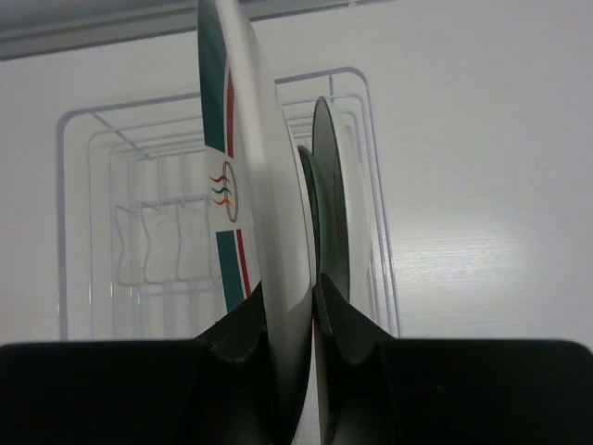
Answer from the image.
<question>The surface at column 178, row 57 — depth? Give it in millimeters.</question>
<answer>about 477 millimeters</answer>
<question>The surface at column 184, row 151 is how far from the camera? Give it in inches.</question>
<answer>about 18.1 inches</answer>
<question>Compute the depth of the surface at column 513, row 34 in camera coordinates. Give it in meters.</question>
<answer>about 0.430 meters</answer>
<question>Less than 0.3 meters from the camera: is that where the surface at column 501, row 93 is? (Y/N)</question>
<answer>N</answer>
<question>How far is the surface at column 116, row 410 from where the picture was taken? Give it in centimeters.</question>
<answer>about 3.0 centimeters</answer>
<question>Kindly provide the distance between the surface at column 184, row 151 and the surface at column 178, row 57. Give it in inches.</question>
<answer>about 5.2 inches</answer>
